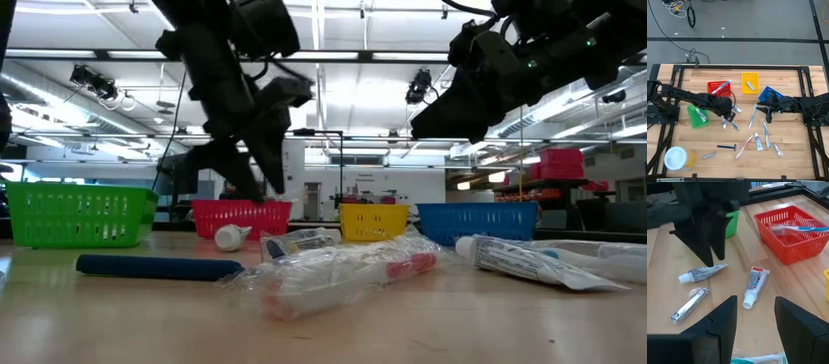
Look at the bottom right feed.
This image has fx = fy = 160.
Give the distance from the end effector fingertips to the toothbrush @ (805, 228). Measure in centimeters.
28.4

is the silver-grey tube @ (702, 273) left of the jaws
Yep.

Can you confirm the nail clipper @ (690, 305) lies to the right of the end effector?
Nope.

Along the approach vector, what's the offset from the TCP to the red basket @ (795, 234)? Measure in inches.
10.9

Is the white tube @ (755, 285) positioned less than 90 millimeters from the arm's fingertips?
Nope.

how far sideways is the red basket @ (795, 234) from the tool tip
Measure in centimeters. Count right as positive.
10.4

